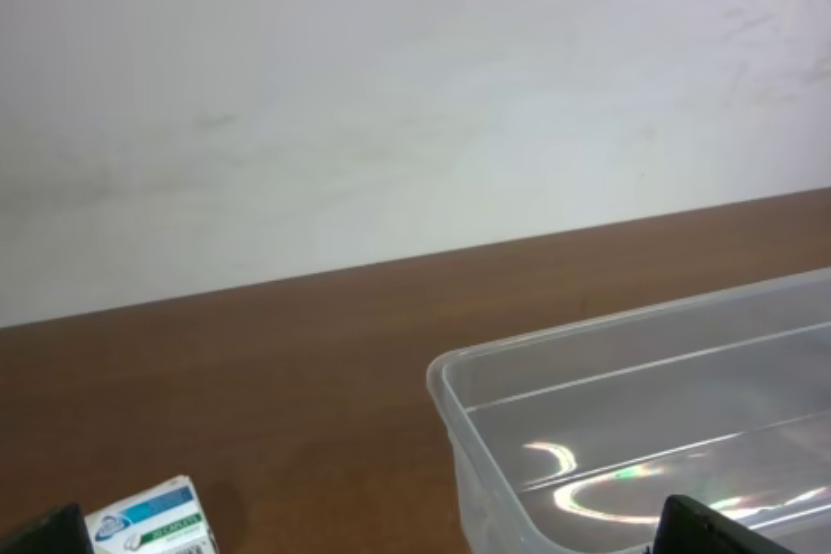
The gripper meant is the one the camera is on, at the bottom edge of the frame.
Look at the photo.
Does the container located at (754, 398) lie left or right of the jaws? -> Looks like right.
Would the gripper still be short of the container located at (754, 398) after advancing 35 cm in the direction it points? -> no
